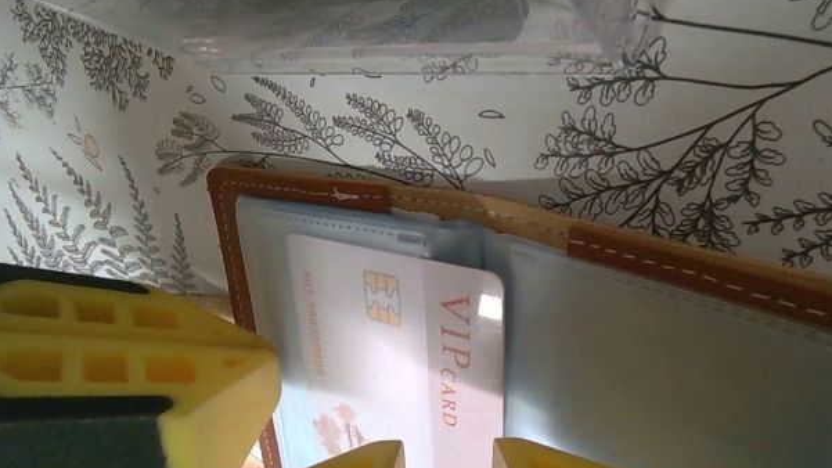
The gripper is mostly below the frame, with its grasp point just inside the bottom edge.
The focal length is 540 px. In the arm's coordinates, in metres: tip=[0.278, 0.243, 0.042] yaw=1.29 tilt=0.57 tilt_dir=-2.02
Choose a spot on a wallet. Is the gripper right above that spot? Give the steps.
Wallet: pixel (713, 375)
Going straight down, the gripper lands at: (490, 416)
Gap right in the picture ≈ 0.037 m
Gap up in the picture ≈ 0.020 m
Picture right, in the arm's axes = (cos(yaw), sin(yaw)) = (cos(1.29), sin(1.29)) = (0.277, 0.961)
Picture up, in the arm's axes = (-sin(yaw), cos(yaw)) = (-0.961, 0.277)
Move = gap right × picture right + gap up × picture up = 0.037 × (0.277, 0.961) + 0.020 × (-0.961, 0.277) = (-0.009, 0.041) m
Target = tip + move = (0.278, 0.243) + (-0.009, 0.041) = (0.269, 0.284) m
Distance to move = √((-0.009)² + 0.041²) = 0.042 m
Lined up (within 0.02 m)? 0.042 ≥ 0.02, so no
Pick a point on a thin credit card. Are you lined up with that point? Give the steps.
Thin credit card: pixel (400, 333)
Going straight down, the gripper lands at: (490, 416)
Gap right in the picture ≈ -0.021 m
Gap up in the picture ≈ 0.014 m
Picture right, in the arm's axes = (cos(yaw), sin(yaw)) = (cos(1.29), sin(1.29)) = (0.277, 0.961)
Picture up, in the arm's axes = (-sin(yaw), cos(yaw)) = (-0.961, 0.277)
Move = gap right × picture right + gap up × picture up = -0.021 × (0.277, 0.961) + 0.014 × (-0.961, 0.277) = (-0.019, -0.016) m
Target = tip + move = (0.278, 0.243) + (-0.019, -0.016) = (0.259, 0.227) m
Distance to move = √((-0.019)² + (-0.016)²) = 0.025 m
Lined up (within 0.02 m)? 0.025 ≥ 0.02, so no
